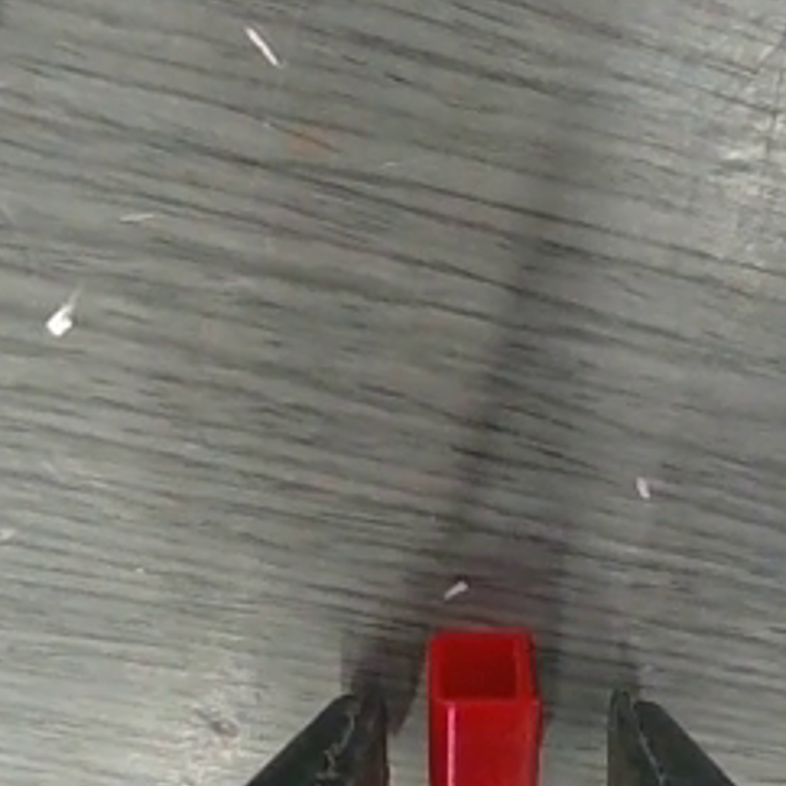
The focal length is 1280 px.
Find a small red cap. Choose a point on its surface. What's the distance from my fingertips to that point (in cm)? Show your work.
Where the fingertips would meet: at (486, 717), depth ≈ 14.9 cm
Small red cap: at (479, 751), depth ≈ 13.9 cm
Forward = object depth - fingertip depth = 13.9 - 14.9 = -1.0 cm
Right of the fingertips ≈ -0.1 cm
Down from the fingertips ≈ 0.3 cm
Straight-line distance = √(forward² + right² + down²) = √((-1.0)² + (-0.1)² + 0.3²) = 1.0 cm
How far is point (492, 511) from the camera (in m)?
0.136
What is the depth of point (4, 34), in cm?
10.8
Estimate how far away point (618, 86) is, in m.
0.113
